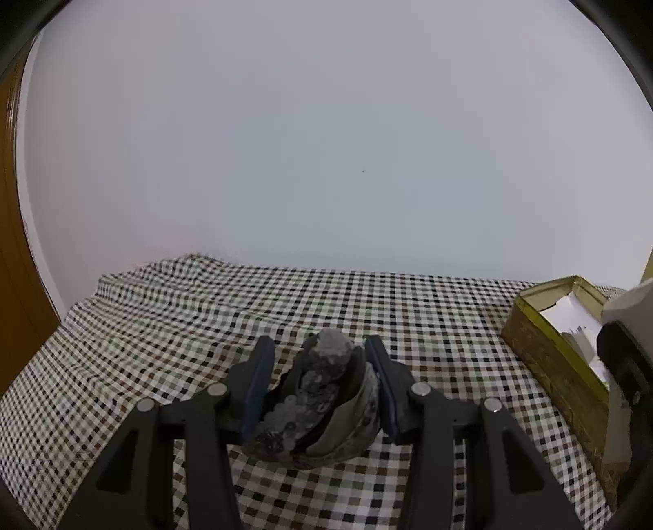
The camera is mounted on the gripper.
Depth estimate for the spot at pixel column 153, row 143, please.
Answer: 0.299 m
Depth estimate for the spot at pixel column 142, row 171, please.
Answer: 0.327 m
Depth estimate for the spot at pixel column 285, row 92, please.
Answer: 0.243 m
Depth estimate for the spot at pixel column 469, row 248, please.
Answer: 0.296 m
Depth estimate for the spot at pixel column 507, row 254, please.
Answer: 0.284 m
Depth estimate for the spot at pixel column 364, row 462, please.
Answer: 0.115 m
